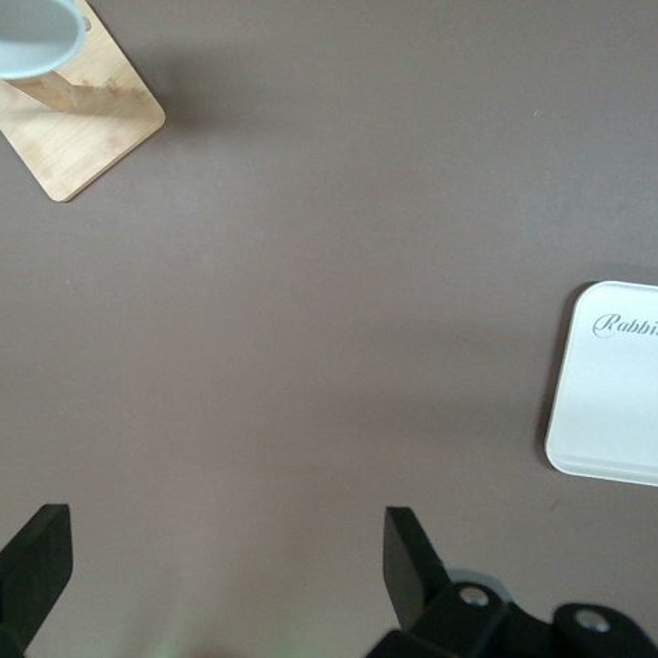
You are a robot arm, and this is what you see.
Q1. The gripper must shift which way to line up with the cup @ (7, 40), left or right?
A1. Left.

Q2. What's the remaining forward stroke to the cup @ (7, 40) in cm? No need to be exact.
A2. ~19cm.

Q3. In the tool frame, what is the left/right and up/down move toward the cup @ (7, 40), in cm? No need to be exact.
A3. Left: 15cm / up: 23cm.

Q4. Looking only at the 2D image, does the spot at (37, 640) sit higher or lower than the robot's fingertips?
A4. Lower.

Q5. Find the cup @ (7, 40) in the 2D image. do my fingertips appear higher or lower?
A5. Lower.

